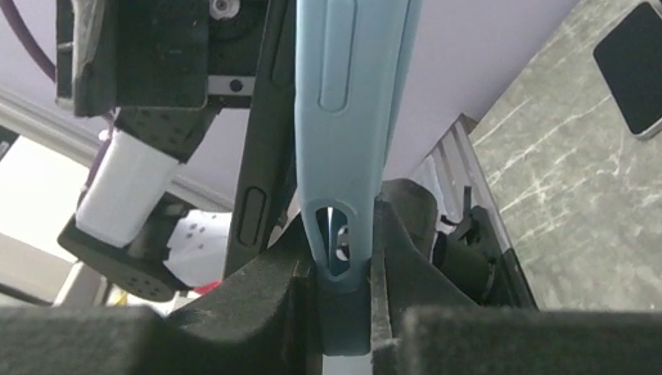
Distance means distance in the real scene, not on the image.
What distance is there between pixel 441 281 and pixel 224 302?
1.32 inches

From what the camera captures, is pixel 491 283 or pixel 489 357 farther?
pixel 491 283

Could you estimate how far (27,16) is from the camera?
68.7 cm

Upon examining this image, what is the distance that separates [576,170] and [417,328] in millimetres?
497

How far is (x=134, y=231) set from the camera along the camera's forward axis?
1.672 ft

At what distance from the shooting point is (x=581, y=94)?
0.526 m

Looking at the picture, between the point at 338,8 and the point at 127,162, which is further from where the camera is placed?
the point at 127,162

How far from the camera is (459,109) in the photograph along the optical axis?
742mm

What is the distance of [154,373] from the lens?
4.2cm

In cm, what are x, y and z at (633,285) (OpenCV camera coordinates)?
(20.8, 6.8, 37.4)

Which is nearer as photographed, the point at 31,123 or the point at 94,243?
the point at 94,243

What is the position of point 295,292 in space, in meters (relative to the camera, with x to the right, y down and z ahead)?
(-0.005, 0.016, 0.087)

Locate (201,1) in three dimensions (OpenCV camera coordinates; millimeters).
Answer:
(-56, -81, 243)

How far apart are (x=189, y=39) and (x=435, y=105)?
0.539 m

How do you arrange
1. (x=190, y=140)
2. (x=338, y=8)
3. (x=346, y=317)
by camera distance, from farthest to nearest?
(x=190, y=140) → (x=346, y=317) → (x=338, y=8)

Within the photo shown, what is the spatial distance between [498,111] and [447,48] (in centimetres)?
10.5

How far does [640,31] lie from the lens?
0.471m

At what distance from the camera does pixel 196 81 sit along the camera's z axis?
0.248 m

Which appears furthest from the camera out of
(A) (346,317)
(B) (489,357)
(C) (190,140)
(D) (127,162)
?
(D) (127,162)

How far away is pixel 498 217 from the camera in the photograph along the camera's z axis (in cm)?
56.1

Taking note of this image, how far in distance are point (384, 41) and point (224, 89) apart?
19.6cm

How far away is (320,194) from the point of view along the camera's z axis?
9.5 centimetres

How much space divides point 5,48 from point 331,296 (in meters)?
0.751
